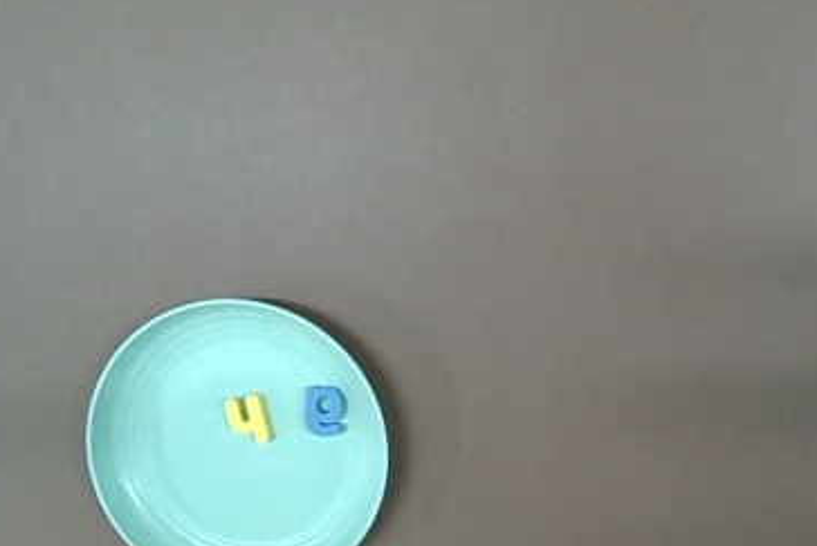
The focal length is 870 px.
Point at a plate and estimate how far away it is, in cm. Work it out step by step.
Pixel: (236, 443)
Endpoints: (92, 395), (382, 498)
Size in the image = √((382 - 92)² + (498 - 395)²) = 308 px
Actual size ≈ 20.1 cm
Depth = focal length × actual size / size in the image = 870 × 20.1 / 308 = 56.8 cm
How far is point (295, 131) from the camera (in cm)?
56.0
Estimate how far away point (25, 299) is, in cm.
58.2
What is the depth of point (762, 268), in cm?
55.9
